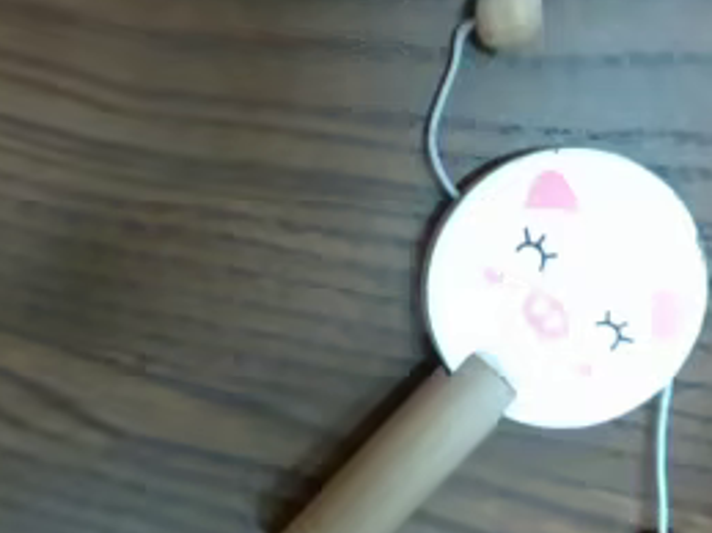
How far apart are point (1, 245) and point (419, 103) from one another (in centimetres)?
8.4

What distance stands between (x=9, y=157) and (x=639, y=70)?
11.9 cm

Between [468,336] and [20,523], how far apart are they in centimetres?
10.0

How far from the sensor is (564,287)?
164 mm

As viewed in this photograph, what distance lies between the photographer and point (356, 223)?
0.563ft

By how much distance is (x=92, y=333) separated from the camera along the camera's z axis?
0.570 ft

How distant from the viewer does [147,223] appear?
17.1 cm

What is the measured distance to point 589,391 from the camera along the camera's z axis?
165 mm

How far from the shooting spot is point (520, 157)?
170mm

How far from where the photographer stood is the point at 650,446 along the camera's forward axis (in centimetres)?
17.8

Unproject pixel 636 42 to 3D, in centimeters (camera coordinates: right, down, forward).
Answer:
(5.1, -4.0, 16.8)

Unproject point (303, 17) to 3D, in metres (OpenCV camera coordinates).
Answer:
(-0.010, -0.045, 0.167)

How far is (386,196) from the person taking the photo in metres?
0.17

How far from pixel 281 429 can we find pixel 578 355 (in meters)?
0.06

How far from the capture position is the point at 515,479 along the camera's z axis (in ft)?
0.58

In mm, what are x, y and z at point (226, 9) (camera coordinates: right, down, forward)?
(-24, -47, 167)
